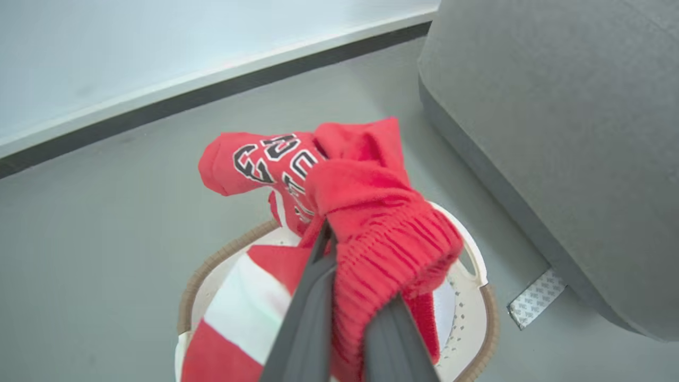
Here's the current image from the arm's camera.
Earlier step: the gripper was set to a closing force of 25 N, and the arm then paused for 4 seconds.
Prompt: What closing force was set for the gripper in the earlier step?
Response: The closing force was set to 25 N.

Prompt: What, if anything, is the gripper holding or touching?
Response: Bunched-up red fabric

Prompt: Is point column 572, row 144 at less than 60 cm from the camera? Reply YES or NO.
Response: YES

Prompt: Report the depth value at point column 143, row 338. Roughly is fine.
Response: Close to 35 cm.

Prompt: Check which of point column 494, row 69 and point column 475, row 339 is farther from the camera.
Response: Point column 494, row 69 is the more distant one.

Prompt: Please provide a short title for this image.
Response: Gripper Handling Laundry Above a Basket

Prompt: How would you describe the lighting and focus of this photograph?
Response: The scene is brightly and evenly lit, with a slightly soft focus.

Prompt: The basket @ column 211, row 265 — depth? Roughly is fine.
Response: Roughly 27 cm from the viewpoint.

